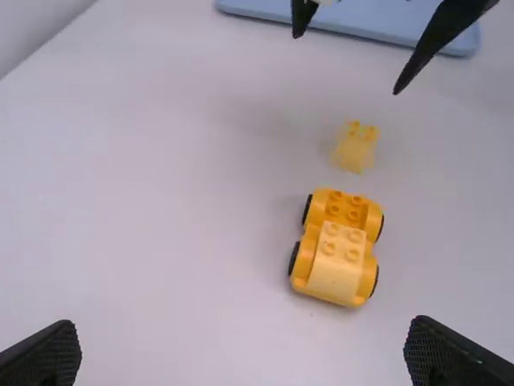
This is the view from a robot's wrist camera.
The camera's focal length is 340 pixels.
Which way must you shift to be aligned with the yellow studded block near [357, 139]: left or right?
Right.
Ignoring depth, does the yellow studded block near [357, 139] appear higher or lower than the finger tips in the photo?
Higher.
